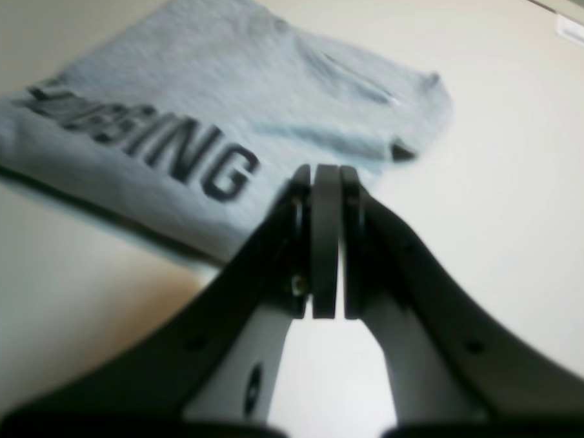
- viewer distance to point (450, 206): 26.4 cm
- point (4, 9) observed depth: 30.1 cm
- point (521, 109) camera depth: 35.7 cm
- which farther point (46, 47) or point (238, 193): Point (46, 47)
